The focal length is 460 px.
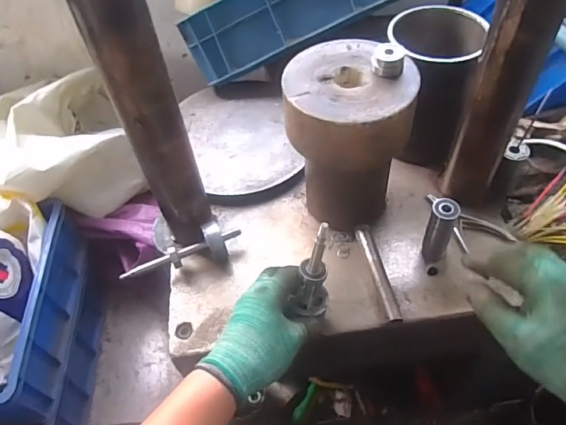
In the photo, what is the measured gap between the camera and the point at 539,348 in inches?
14.07

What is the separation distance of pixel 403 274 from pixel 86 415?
0.738 meters

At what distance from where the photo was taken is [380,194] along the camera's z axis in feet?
2.049

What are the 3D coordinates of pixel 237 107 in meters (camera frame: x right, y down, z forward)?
(-0.078, -0.180, 0.781)

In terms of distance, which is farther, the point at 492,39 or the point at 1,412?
the point at 1,412

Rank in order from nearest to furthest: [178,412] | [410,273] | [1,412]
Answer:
[178,412]
[410,273]
[1,412]

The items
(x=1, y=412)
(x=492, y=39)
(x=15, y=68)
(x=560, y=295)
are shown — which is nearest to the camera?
(x=560, y=295)

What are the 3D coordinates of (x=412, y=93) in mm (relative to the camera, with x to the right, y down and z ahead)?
(135, -123, 476)

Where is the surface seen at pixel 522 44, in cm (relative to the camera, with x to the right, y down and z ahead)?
(24.0, -16.8, 45.8)

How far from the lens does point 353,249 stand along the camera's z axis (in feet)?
2.019

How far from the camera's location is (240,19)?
72.8cm

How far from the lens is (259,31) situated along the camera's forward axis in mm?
735

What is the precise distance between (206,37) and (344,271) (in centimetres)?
44.3

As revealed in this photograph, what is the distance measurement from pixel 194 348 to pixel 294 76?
1.110ft

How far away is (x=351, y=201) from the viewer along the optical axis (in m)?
0.596

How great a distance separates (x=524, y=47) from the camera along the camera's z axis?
0.461 m

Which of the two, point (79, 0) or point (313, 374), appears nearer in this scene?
point (79, 0)

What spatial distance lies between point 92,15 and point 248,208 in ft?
1.162

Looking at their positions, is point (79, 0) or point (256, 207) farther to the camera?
point (256, 207)

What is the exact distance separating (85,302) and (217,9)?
70.6 cm

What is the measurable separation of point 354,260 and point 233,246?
0.546ft

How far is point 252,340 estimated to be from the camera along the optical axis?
444 mm

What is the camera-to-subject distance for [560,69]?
0.751m
